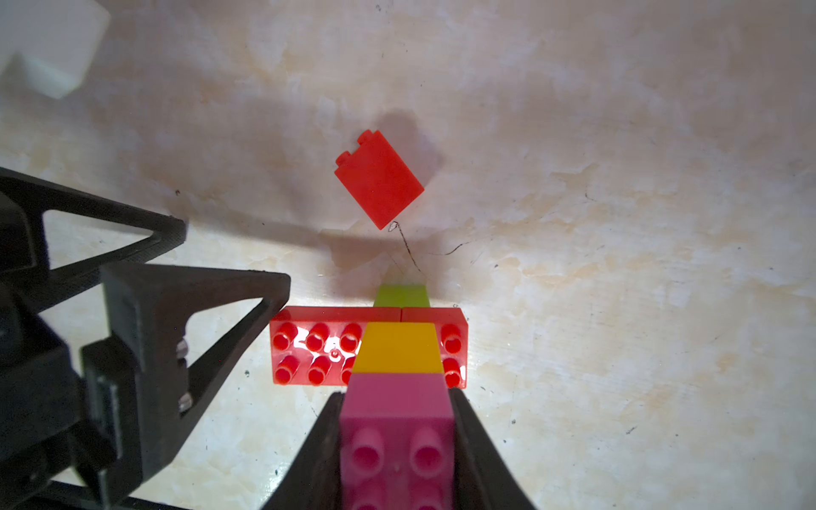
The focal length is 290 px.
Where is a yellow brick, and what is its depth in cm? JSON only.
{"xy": [398, 346], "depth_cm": 11.2}
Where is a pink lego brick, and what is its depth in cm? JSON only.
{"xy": [398, 411], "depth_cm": 7.9}
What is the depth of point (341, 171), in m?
0.153
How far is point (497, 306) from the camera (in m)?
0.192
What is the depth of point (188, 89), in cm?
18.0
